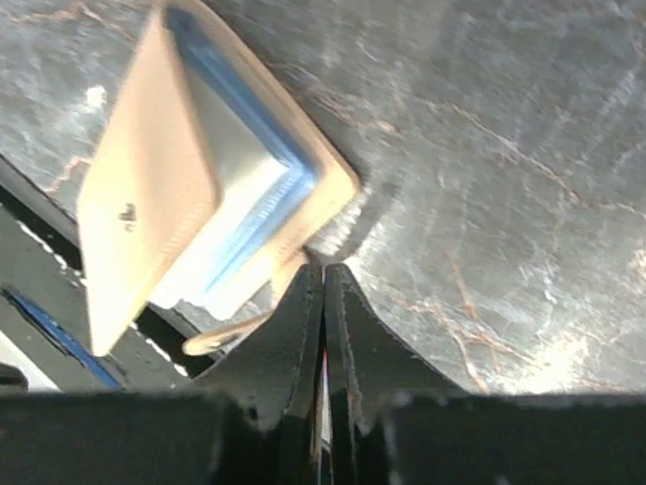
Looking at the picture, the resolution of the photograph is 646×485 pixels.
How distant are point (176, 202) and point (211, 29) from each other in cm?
5.7

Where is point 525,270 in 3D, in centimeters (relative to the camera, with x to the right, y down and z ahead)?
(5.4, 0.7, 17.2)

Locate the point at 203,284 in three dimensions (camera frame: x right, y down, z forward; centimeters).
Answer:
(-4.7, 1.6, 25.5)

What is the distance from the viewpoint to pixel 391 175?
183 millimetres

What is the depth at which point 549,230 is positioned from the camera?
162 mm

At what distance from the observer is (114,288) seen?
0.681 ft

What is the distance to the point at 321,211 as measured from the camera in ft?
0.663

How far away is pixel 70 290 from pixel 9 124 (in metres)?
0.090

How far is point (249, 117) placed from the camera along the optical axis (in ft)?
0.612

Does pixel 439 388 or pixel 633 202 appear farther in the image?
pixel 633 202

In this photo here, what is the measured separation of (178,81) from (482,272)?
0.328 ft

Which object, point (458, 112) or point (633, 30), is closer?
point (633, 30)

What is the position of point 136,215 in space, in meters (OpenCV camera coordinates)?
(-0.055, -0.008, 0.192)

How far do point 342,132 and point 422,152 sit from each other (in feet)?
0.086

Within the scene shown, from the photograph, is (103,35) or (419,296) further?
(103,35)

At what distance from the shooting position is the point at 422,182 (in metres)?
0.178

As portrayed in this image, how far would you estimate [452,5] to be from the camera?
0.486ft

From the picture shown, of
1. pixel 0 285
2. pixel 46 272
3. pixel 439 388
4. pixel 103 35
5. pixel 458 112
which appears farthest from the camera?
pixel 0 285

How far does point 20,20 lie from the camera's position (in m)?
0.254

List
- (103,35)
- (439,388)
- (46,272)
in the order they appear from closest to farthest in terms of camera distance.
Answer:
(439,388) → (103,35) → (46,272)

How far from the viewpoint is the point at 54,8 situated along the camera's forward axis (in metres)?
0.237

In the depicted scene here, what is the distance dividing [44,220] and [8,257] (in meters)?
0.049
